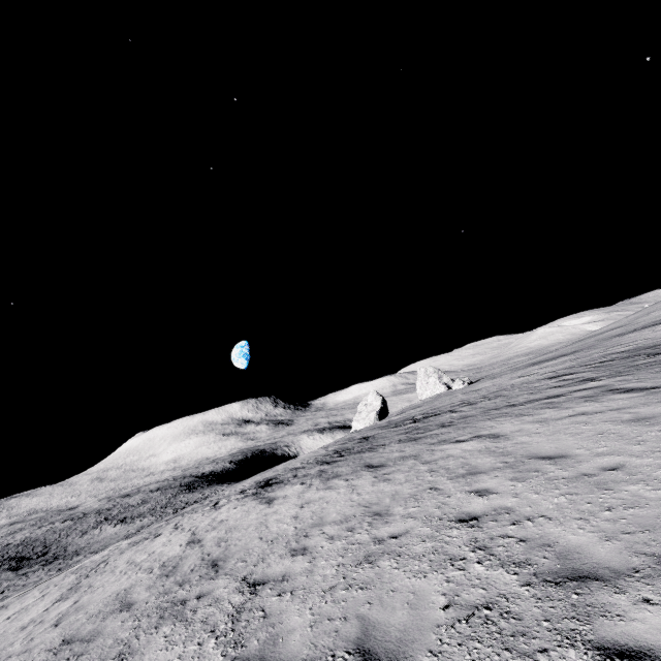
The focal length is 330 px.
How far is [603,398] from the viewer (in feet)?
34.2

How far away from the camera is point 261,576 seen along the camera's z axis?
21.5 feet

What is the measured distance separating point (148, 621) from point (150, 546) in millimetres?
7675

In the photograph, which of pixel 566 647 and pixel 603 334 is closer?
pixel 566 647

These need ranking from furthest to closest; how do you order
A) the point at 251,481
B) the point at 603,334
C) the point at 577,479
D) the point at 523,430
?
the point at 603,334
the point at 251,481
the point at 523,430
the point at 577,479

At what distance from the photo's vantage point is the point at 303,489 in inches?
482

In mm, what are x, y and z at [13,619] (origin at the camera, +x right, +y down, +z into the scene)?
(-9705, 8850, 10133)

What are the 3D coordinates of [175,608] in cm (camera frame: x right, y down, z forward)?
(-306, 548, 651)

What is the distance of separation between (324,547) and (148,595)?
177 inches

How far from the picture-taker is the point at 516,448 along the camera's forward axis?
858cm

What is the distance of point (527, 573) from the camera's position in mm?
4219

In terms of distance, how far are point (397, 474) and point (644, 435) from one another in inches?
232

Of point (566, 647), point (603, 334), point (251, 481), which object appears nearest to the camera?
point (566, 647)

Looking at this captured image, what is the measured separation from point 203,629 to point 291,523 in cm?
378

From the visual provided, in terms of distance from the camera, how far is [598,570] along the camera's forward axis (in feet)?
12.7

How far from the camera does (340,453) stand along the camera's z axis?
17.4 m

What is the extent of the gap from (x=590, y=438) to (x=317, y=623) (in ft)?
23.2

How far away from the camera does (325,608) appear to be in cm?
489

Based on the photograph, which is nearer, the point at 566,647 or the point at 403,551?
the point at 566,647

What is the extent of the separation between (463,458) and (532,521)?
13.6 ft

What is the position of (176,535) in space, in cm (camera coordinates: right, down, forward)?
(-599, 796, 1283)

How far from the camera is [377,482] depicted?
9.85 m

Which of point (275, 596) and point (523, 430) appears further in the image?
point (523, 430)
